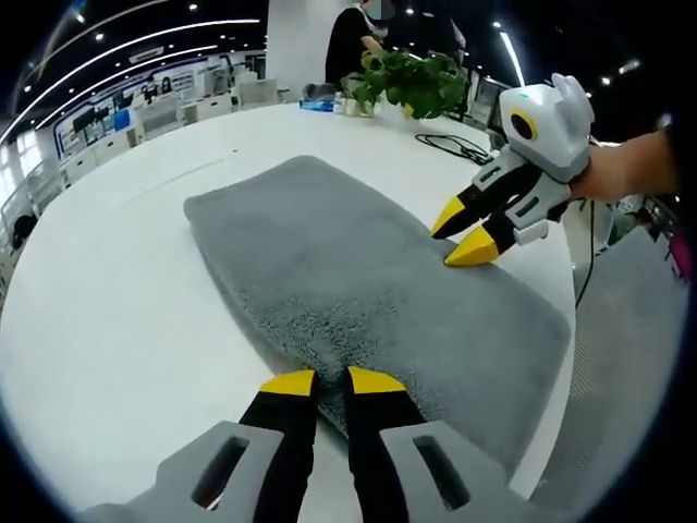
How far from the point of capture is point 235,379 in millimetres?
116

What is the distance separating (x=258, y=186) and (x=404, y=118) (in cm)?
58.9

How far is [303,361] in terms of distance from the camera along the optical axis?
11.8 centimetres

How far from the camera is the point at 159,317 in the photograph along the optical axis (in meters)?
0.133

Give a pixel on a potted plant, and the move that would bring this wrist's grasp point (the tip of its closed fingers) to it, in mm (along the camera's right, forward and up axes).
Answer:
[408, 78], offset (191, 355, 579)

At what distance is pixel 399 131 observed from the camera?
1.984 ft

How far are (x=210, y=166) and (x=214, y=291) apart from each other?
287mm

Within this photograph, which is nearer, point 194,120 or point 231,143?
point 231,143

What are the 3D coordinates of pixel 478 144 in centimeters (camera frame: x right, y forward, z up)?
(56.3, 74.0, 49.8)

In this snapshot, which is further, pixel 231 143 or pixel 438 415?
pixel 231 143

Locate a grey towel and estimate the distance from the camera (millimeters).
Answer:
(359, 283), 158 millimeters

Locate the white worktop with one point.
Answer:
(120,316)

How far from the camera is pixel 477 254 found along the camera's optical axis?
0.173m

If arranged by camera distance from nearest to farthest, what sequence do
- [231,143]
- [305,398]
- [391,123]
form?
[305,398] < [231,143] < [391,123]

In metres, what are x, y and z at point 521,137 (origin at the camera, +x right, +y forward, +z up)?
(0.155, 0.132, 0.110)

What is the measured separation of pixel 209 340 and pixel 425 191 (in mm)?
320

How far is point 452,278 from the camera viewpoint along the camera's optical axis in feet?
0.560

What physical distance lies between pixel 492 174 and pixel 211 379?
0.291 meters

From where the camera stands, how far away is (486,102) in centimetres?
418.1

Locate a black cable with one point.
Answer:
[457, 142]

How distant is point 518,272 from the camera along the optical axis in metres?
0.211
